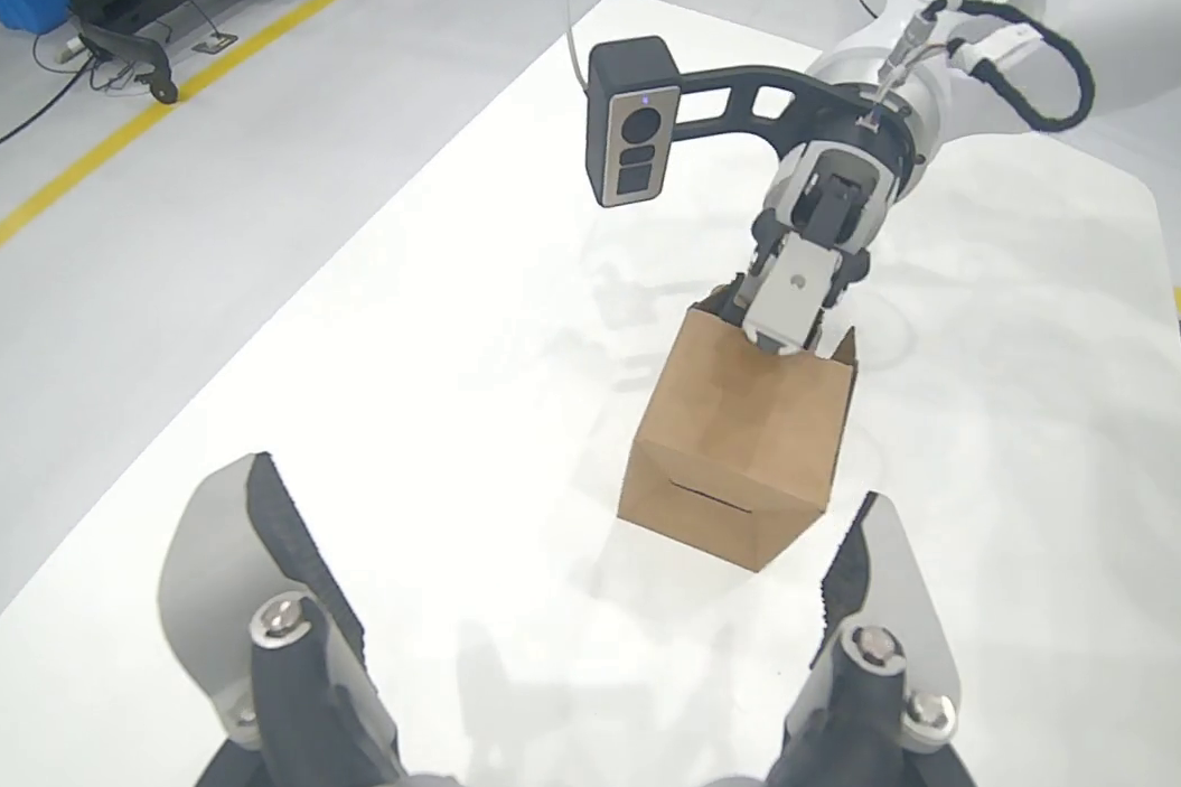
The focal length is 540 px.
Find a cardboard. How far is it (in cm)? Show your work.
Pixel: (740, 431)
Endpoints: (643, 416), (837, 458)
Apparent size = √((837 − 643)² + (458 − 416)²) = 198 px
True size ≈ 8.2 cm
Depth = focal length × true size ÷ apparent size = 540 × 8.2 ÷ 198 = 22.4 cm
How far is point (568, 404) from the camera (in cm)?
32.1
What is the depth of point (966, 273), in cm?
39.8
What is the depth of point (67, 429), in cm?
99.5
